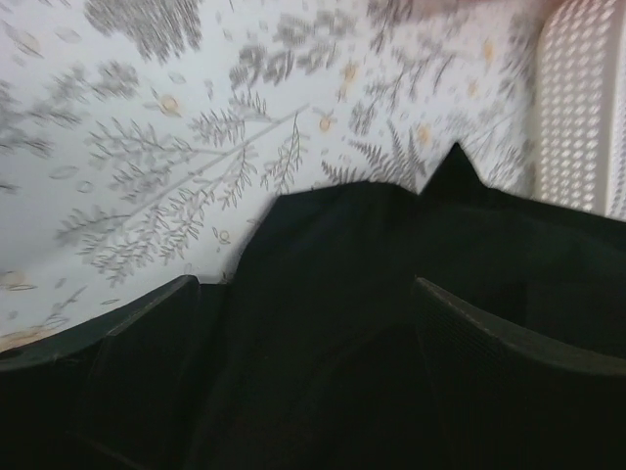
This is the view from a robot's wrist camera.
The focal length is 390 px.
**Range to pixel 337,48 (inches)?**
10.3 in

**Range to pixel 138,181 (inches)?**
8.1 in

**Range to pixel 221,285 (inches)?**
9.7 in

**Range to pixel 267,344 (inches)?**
9.6 in

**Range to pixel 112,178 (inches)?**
7.8 in

